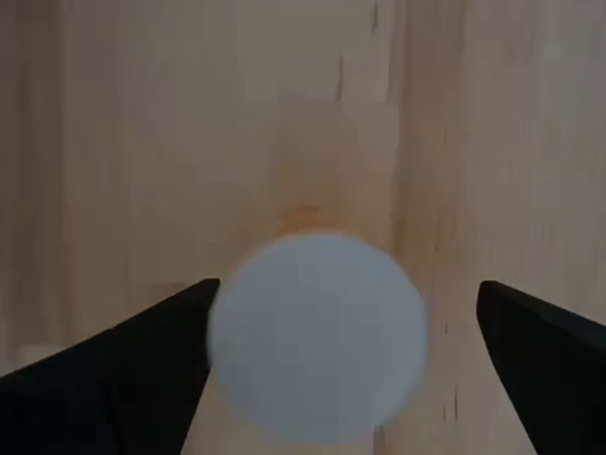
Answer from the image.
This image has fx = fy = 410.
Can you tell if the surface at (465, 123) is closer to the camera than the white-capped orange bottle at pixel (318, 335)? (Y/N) N
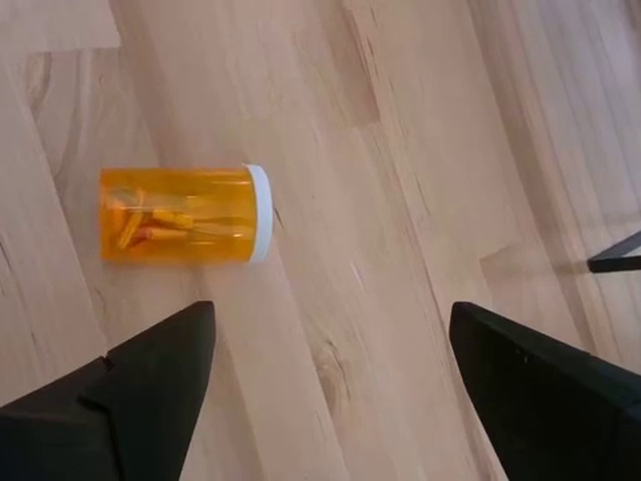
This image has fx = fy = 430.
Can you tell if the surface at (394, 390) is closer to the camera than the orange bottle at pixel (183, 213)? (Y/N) N
